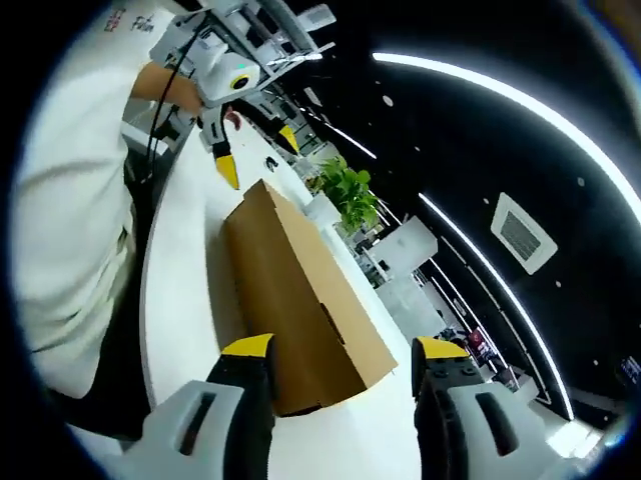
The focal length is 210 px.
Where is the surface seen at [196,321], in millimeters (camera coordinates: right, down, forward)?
(-125, 70, 149)

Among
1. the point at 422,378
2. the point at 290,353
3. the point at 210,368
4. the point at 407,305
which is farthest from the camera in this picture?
the point at 407,305

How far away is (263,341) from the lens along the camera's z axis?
0.095 metres

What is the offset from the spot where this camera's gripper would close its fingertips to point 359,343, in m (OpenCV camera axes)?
(0.010, 0.042, 0.061)

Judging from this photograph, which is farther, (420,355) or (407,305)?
(407,305)

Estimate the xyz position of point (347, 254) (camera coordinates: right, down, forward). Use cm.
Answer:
(6.1, 6.2, 125.1)

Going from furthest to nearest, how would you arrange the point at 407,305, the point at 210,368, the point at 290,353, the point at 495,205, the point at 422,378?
1. the point at 495,205
2. the point at 407,305
3. the point at 290,353
4. the point at 210,368
5. the point at 422,378

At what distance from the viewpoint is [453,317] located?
184.65 inches

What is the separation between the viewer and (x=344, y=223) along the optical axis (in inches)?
36.33

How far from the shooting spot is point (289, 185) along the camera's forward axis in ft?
3.661

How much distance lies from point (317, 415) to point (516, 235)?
2909 mm

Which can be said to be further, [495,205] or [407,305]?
[495,205]

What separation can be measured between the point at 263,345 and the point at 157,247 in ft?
0.522

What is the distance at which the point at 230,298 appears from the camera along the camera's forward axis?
21.2 cm

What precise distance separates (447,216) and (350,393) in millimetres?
4452

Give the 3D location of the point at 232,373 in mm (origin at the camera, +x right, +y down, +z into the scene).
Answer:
(-42, 52, 65)

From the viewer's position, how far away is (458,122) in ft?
6.404

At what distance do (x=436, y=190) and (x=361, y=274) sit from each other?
3.294 m

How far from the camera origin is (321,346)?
6.30 inches

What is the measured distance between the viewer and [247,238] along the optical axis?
0.845 feet

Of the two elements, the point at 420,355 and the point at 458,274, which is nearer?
the point at 420,355

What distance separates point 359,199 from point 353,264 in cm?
45.4

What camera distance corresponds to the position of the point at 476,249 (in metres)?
3.442

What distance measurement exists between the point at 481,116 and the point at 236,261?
8.398ft

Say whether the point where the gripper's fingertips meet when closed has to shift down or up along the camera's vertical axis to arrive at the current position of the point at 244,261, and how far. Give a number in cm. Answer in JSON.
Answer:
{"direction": "up", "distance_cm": 3.4}

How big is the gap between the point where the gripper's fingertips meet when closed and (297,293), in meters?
0.079

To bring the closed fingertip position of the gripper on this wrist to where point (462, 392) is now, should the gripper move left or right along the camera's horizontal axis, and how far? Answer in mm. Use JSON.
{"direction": "right", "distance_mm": 33}
